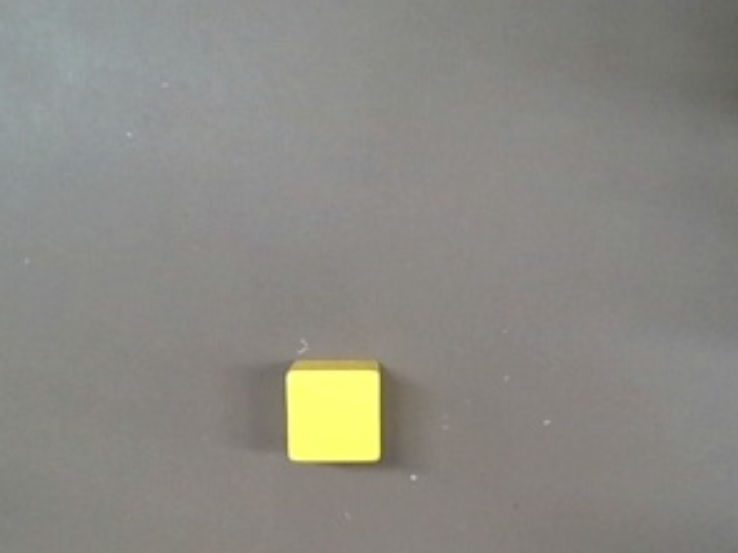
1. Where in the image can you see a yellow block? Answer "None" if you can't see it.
(331, 414)
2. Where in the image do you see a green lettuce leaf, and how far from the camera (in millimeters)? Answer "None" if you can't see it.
None
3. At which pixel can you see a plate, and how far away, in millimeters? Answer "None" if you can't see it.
None
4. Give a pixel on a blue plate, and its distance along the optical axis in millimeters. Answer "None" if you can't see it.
None
